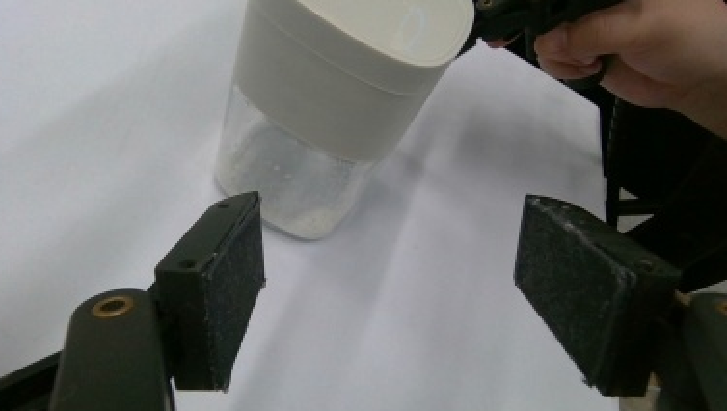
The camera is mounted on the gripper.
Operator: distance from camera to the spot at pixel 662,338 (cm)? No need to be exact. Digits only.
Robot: 7
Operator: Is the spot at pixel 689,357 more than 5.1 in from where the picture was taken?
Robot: No
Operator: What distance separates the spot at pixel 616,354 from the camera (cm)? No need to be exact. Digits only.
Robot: 7
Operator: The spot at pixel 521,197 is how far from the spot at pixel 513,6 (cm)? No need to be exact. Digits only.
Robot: 14
